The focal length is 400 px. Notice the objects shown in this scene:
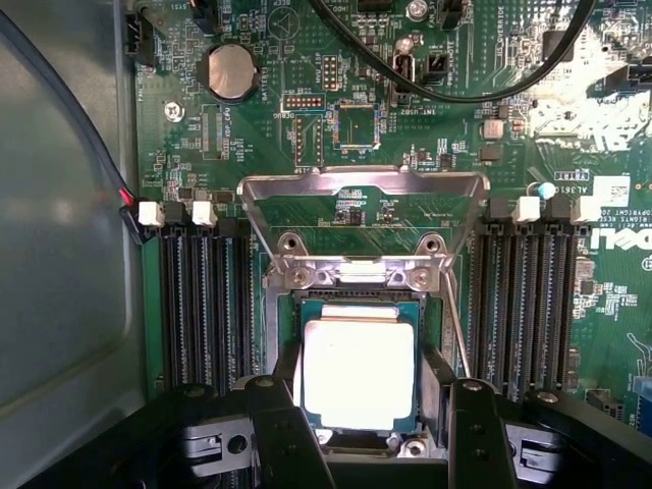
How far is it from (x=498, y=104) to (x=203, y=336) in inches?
5.92

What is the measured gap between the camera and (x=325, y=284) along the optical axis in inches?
6.30

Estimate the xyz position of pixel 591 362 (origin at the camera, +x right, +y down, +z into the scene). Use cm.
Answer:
(10.7, 4.6, 16.0)

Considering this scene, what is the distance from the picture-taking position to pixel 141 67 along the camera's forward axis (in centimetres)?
16.1

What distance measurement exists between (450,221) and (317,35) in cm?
8.9

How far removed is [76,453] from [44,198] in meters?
0.078

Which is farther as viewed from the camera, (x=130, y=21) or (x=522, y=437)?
(x=130, y=21)

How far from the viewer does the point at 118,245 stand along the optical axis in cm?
15.8

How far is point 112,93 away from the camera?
152mm

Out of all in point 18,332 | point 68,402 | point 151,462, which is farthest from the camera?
point 68,402

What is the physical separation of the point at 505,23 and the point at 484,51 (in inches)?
0.49

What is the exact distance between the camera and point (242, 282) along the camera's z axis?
6.49 inches

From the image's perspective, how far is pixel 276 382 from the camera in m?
0.111

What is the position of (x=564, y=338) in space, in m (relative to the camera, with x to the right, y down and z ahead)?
(0.094, 0.035, 0.156)

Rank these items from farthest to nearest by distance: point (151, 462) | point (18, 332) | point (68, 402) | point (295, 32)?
point (295, 32), point (68, 402), point (18, 332), point (151, 462)

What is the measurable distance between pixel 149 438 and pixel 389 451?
0.111m

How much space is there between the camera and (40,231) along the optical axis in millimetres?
118

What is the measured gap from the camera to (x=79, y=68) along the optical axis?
0.438 ft

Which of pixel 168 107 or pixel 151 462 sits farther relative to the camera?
pixel 168 107

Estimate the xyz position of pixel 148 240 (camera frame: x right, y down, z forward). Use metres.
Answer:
(-0.072, -0.003, 0.162)

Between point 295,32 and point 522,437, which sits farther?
point 295,32

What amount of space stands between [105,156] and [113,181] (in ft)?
0.035

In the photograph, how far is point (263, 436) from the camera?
0.272 ft
